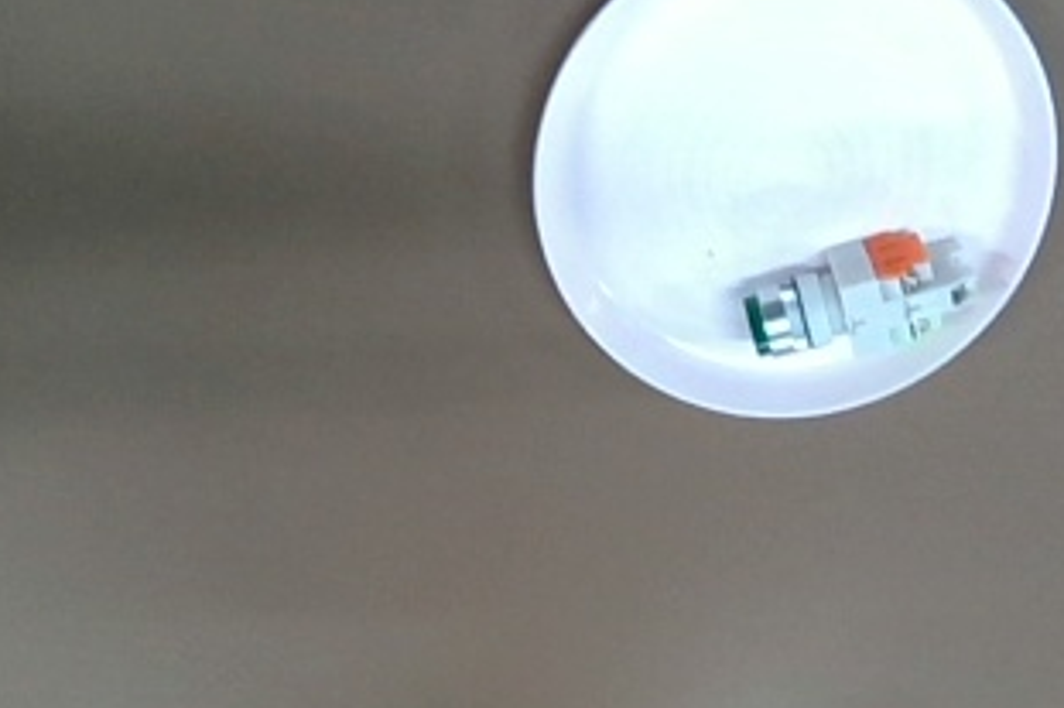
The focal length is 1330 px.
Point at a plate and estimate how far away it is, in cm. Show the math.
Position in the image: (802, 87)
Opposite edges: (535, 165), (1055, 165)
Apparent size = 1055 - 535 = 520 px
True size ~ 18.6 cm
Depth = focal length * true size / apparent size = 1330 * 18.6 / 520 = 47.6 cm
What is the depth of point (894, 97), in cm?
46.8
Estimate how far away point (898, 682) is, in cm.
61.8
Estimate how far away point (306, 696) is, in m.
0.611
